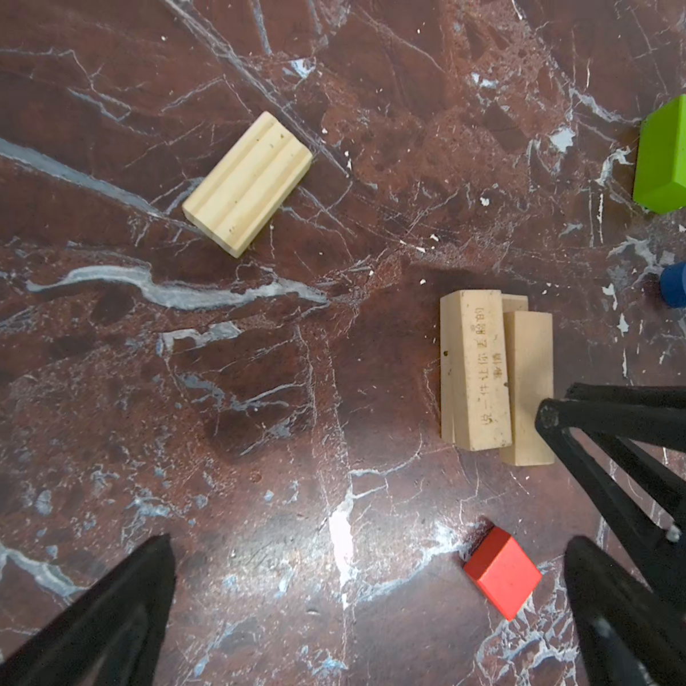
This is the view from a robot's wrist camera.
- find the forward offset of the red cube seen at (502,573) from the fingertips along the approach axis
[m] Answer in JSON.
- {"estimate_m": 0.070}
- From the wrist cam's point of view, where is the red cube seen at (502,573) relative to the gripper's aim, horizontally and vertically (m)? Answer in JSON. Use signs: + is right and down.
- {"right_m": 0.072, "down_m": 0.109}
